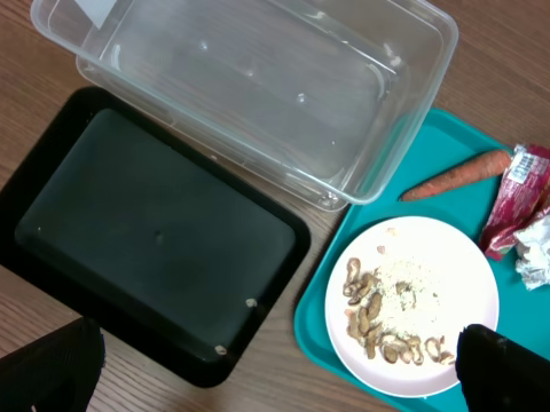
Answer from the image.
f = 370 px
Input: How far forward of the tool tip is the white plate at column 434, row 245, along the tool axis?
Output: 27.0cm
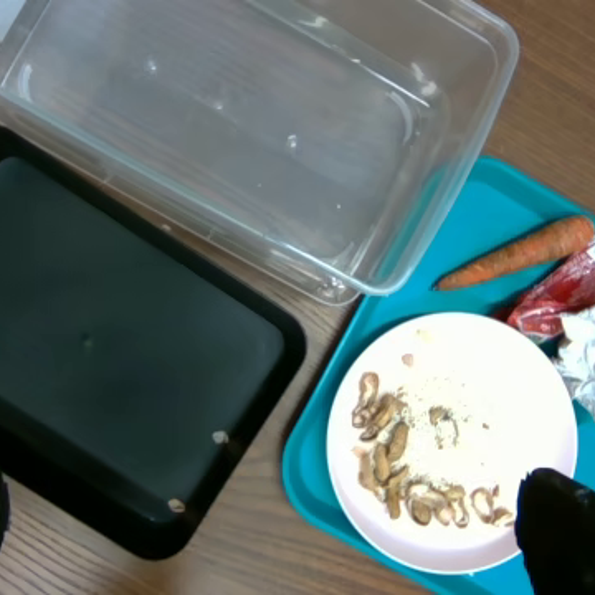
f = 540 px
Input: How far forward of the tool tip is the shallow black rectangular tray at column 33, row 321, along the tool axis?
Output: 26.3cm
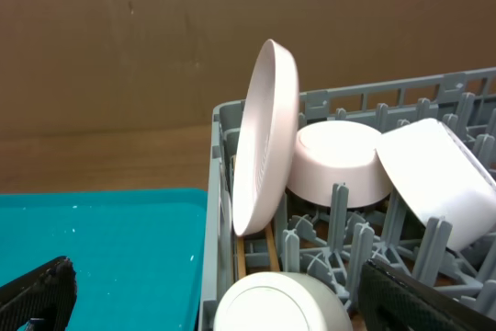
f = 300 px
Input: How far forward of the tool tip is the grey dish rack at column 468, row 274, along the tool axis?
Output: 11.8cm
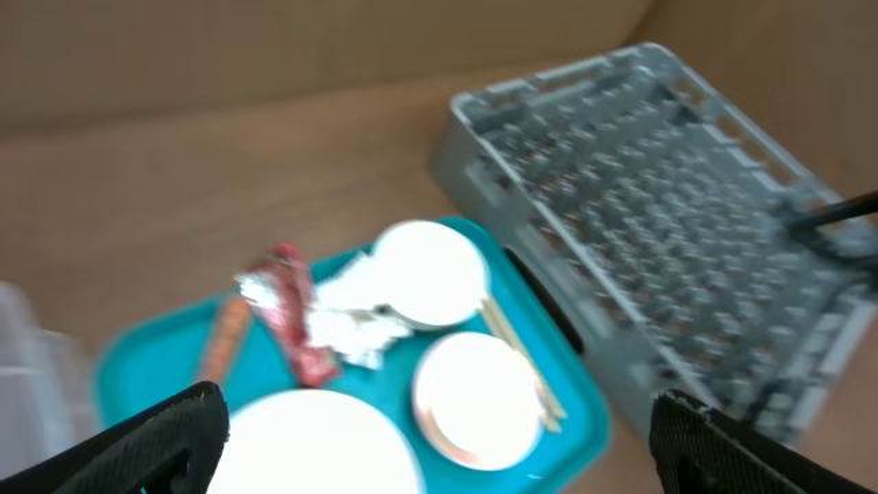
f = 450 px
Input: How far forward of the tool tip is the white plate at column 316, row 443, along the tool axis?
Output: 19.4cm
